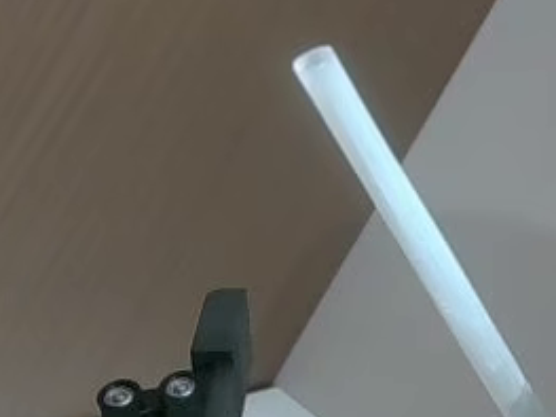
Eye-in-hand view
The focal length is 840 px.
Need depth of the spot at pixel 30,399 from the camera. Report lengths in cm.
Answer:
51.1
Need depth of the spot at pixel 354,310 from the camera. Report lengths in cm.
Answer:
77.8
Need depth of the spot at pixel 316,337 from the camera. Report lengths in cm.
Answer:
79.7
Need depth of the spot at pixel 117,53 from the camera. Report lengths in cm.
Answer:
39.8
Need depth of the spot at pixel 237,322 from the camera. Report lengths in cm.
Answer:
17.7
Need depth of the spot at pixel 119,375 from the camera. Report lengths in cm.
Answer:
58.1
